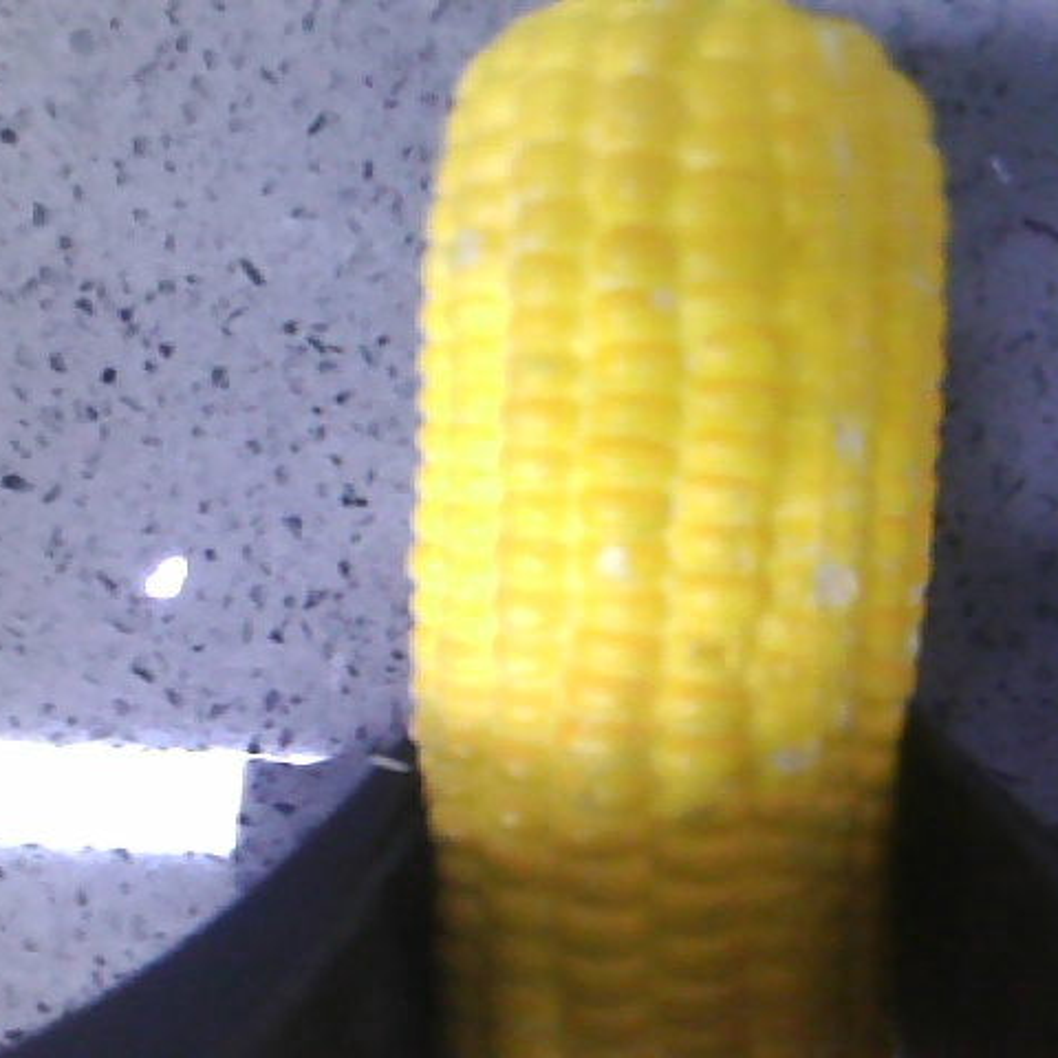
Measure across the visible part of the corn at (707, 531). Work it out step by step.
Actual size ≈ 4.6 cm
Edge pixels: (414, 521), (930, 540)
Size in the image = √((930 − 414)² + (540 − 521)²) = 516 px
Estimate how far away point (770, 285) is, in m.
0.086
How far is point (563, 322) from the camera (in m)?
0.086
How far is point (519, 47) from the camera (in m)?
0.095
